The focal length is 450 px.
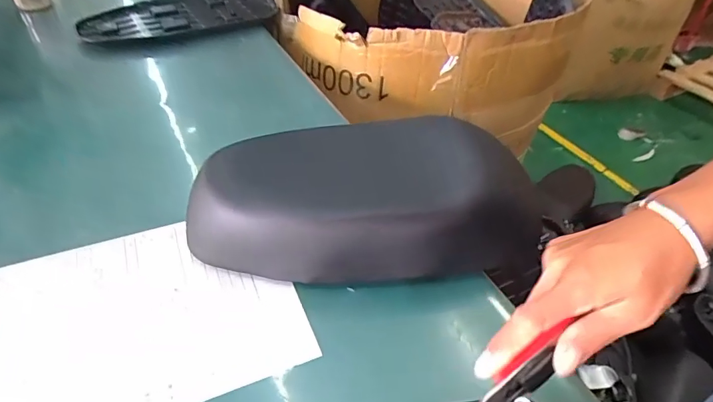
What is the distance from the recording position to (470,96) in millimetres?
867

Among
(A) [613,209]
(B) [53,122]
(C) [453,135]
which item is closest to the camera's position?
(C) [453,135]

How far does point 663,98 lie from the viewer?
238.1cm

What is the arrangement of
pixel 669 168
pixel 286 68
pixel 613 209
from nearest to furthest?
pixel 286 68
pixel 613 209
pixel 669 168

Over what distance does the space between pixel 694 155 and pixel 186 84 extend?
2.183 meters

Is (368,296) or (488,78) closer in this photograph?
(368,296)

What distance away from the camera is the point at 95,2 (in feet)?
3.290

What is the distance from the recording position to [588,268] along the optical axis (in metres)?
0.263

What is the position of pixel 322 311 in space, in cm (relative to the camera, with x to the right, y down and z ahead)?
(-3.3, 10.6, 42.9)

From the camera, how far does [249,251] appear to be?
42.5 centimetres

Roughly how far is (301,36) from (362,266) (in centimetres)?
55.7

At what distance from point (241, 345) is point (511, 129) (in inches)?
31.13

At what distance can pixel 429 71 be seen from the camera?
82.0cm

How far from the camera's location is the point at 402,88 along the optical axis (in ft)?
2.726

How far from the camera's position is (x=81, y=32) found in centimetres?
83.5

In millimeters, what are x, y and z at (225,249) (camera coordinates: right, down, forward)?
(-126, 47, 428)

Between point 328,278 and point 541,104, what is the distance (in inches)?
30.34

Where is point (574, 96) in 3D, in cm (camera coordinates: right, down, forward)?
(110.9, -52.8, 226.4)

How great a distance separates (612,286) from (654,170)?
2053 mm

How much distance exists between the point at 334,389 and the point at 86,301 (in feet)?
0.824

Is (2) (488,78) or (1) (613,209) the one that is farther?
(1) (613,209)

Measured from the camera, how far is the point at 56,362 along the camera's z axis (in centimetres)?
38.4

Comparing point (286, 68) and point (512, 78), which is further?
point (512, 78)
